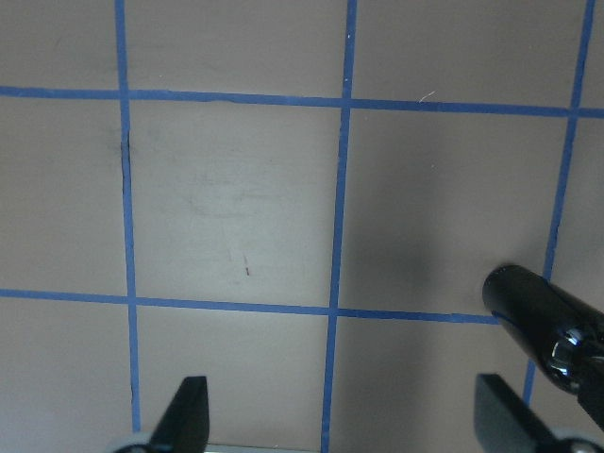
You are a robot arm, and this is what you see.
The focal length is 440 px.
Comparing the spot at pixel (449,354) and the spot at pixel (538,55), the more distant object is the spot at pixel (449,354).
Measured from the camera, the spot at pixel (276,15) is 0.450 m away.
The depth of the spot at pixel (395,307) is 0.510 m.
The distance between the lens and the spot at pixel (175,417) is 0.118 m.
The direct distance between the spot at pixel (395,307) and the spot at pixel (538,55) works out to 0.309 m.
